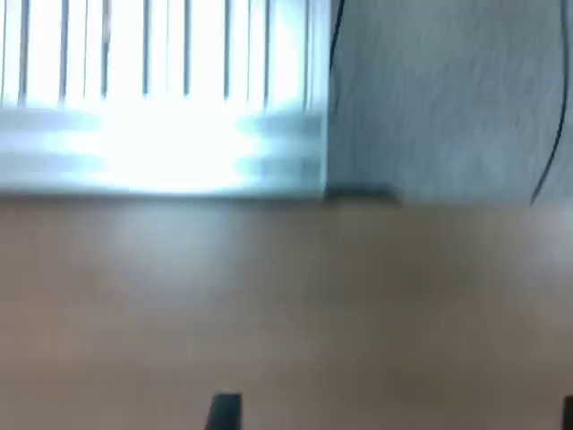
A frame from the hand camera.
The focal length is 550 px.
Q: depth of the surface at 217,113
a. 12.6 centimetres
b. 22.6 centimetres
c. 40.5 centimetres
d. 7.0 centimetres
A: c
Q: depth of the surface at 508,369
a. 105.4 centimetres
b. 159.1 centimetres
c. 46.2 centimetres
d. 69.8 centimetres
A: c
Q: depth of the surface at 399,169
a. 412.3 centimetres
b. 222.6 centimetres
c. 64.9 centimetres
d. 120.2 centimetres
A: d
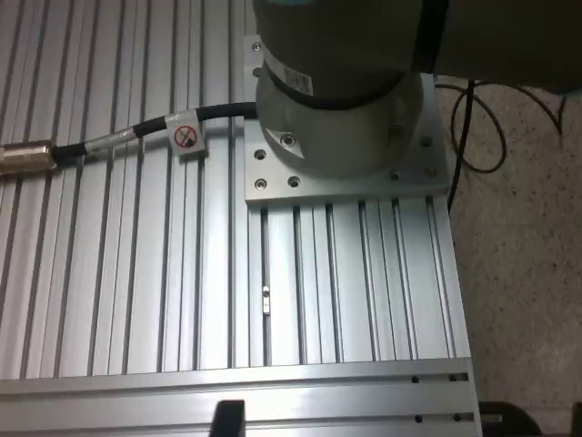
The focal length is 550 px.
Q: depth of the surface at 576,378
a. 118.3 centimetres
b. 257.3 centimetres
A: a
Q: depth of the surface at 475,39
a. 129.8 centimetres
b. 47.7 centimetres
c. 28.9 centimetres
d. 78.7 centimetres
A: c
Q: depth of the surface at 36,76
a. 237.5 centimetres
b. 472.0 centimetres
c. 119.5 centimetres
d. 60.1 centimetres
A: d
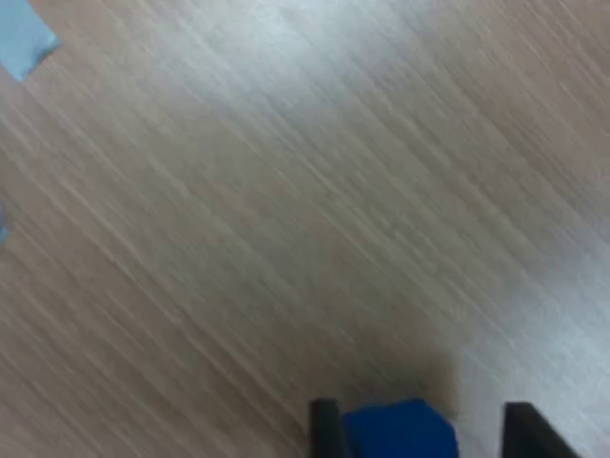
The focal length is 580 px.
Q: depth of the surface at 147,109
a. 16.3 centimetres
b. 31.0 centimetres
A: a
Q: depth of the surface at 443,322
a. 5.1 centimetres
b. 9.4 centimetres
c. 17.5 centimetres
d. 32.6 centimetres
A: c
Q: depth of the surface at 370,375
a. 29.9 centimetres
b. 10.0 centimetres
c. 17.3 centimetres
d. 5.8 centimetres
A: c
